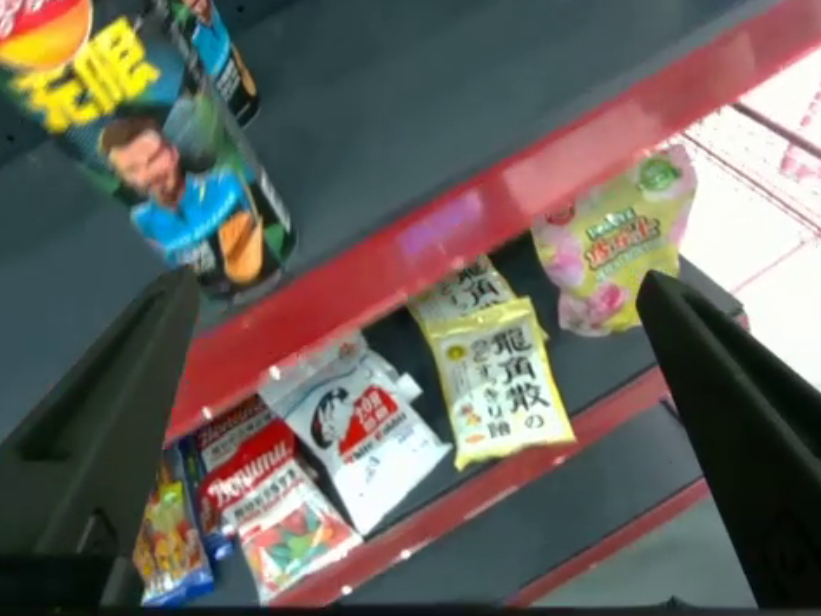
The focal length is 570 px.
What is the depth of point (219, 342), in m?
0.290
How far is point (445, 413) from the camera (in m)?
0.670
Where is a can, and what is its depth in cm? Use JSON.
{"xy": [85, 51], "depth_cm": 18.7}
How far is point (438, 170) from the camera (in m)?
0.302
